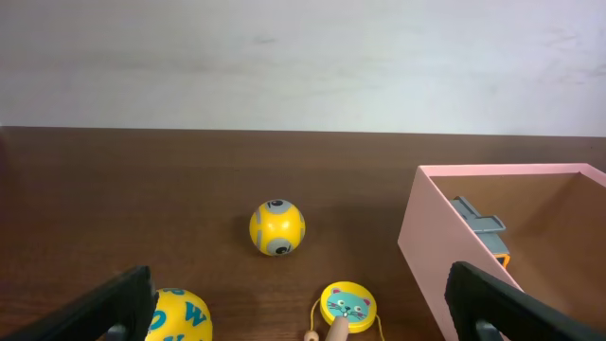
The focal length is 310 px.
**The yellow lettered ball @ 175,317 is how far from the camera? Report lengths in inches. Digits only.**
8.1

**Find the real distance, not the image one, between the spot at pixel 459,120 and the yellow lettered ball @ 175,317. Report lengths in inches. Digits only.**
24.6

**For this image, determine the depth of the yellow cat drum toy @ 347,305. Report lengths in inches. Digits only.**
10.7

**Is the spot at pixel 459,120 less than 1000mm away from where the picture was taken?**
Yep.

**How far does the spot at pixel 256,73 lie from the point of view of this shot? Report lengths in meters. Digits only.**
0.566

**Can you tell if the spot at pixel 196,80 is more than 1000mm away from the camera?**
Nope.

